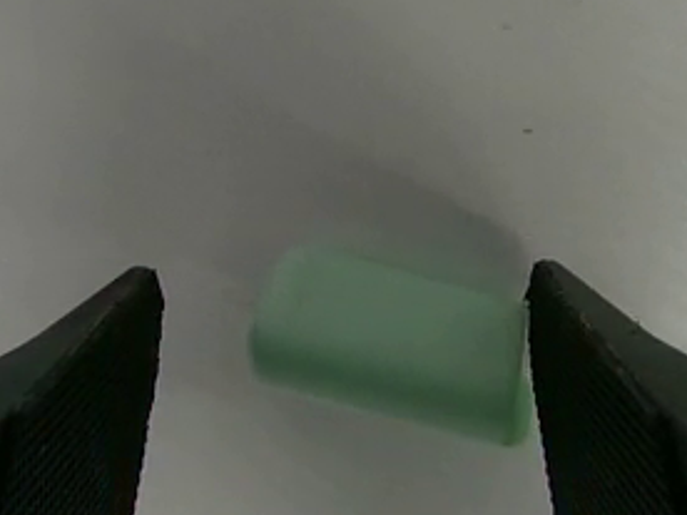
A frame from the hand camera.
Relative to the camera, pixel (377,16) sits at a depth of 144 mm.
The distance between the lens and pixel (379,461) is 168 mm.
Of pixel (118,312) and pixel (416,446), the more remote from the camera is pixel (416,446).
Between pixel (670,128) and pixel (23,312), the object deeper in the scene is pixel (23,312).
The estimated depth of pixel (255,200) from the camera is 156 mm.
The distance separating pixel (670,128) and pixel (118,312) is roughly 83 mm.
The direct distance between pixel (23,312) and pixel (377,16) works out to 80 mm.
